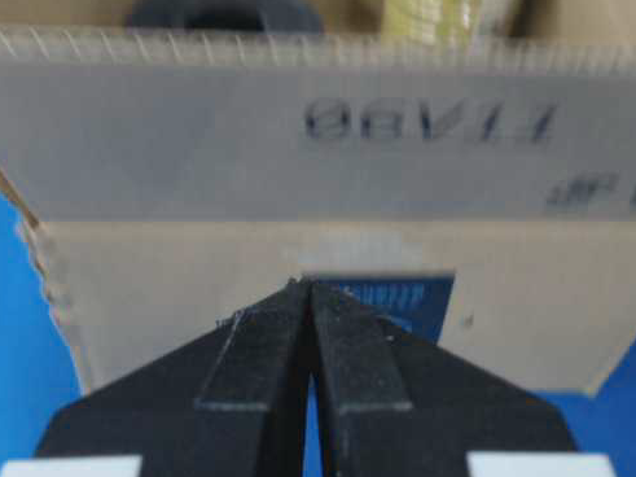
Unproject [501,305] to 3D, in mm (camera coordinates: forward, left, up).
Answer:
(269, -59, -21)

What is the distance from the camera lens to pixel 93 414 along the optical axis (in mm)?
94

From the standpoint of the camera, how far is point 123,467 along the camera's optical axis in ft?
0.27

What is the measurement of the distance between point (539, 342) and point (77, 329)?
0.15 metres

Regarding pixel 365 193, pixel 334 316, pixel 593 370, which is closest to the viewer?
pixel 334 316

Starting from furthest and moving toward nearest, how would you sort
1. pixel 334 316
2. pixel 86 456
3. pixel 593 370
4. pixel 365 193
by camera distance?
pixel 593 370 > pixel 365 193 > pixel 334 316 > pixel 86 456

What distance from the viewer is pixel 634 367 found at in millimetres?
334

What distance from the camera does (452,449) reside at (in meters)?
0.09

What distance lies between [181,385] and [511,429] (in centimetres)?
4.0

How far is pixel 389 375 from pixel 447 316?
6.68 inches

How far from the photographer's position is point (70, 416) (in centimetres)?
9.4

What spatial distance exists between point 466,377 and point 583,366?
0.22 m

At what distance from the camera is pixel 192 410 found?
0.10m

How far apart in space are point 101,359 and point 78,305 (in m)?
0.03

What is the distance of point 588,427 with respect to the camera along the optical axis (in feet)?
1.03

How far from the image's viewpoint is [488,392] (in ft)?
0.33

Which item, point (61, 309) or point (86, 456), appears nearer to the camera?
point (86, 456)

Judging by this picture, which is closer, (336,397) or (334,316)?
(336,397)

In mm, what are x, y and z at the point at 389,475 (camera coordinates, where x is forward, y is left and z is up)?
(82, -7, -23)

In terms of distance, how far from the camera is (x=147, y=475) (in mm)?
81

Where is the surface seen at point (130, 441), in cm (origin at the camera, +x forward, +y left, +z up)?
(8.8, 2.0, -2.1)

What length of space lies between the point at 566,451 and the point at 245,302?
7.06 inches

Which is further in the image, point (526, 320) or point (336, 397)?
point (526, 320)
